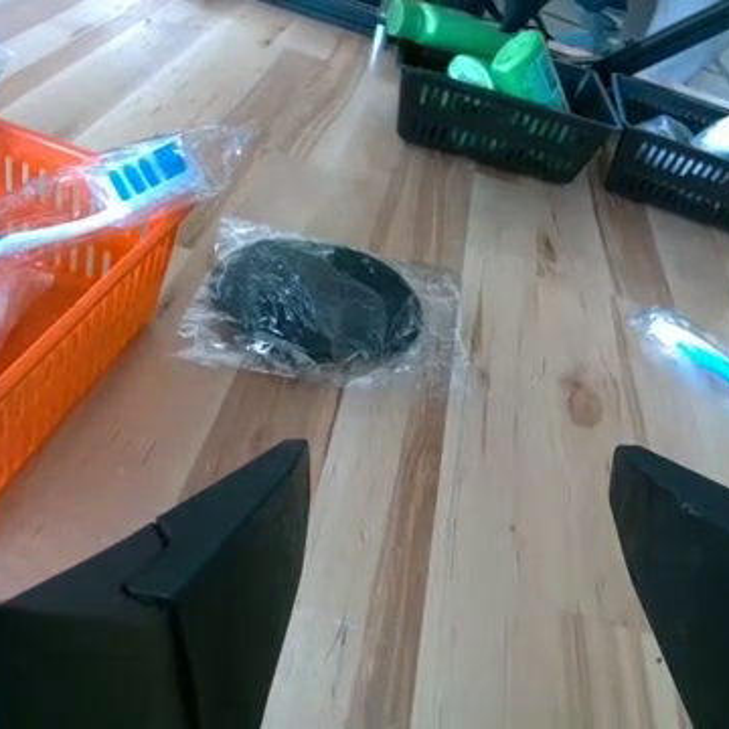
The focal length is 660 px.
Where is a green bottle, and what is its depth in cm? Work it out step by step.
Position in the image: (523, 69)
Endpoints: (496, 89), (553, 68)
Size in the image = √((553 − 496)² + (89 − 68)²) = 61 px
True size ≈ 3.9 cm
Depth = focal length × true size / size in the image = 660 × 3.9 / 61 = 42.2 cm
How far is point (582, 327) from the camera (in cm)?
35.6
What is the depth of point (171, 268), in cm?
30.3
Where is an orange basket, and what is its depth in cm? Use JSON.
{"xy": [77, 327], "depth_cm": 19.7}
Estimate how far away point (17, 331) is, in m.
0.25
